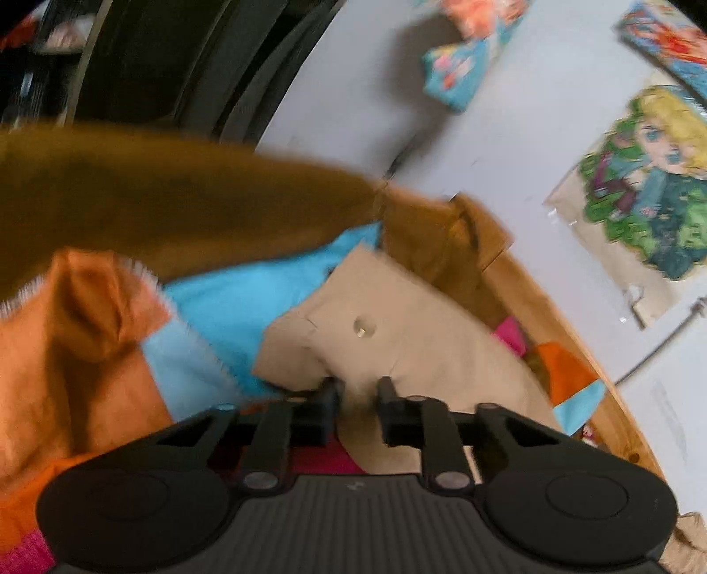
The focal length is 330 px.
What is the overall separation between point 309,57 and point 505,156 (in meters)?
0.627

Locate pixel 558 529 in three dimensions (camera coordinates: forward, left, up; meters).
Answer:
(0.039, -0.035, -0.039)

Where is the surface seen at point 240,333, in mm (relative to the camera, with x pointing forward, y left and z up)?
(204, 75, -18)

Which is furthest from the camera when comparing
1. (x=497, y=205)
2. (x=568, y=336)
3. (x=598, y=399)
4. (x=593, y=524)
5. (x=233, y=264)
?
(x=497, y=205)

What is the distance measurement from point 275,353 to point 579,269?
0.458 m

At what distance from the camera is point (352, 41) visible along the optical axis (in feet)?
1.991

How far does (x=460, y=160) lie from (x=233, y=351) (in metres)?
0.490

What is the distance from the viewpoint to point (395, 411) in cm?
10.5

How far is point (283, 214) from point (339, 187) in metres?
0.050

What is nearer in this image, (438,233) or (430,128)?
(438,233)

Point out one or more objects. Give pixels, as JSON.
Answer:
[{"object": "jacket", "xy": [397, 336]}]

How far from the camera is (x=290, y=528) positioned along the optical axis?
46 millimetres

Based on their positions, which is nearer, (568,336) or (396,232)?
(396,232)

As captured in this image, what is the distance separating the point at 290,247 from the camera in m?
0.248

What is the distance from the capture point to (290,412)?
93 millimetres

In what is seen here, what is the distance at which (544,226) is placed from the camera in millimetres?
435

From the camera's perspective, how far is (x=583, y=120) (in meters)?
0.353

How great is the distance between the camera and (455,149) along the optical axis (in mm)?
509
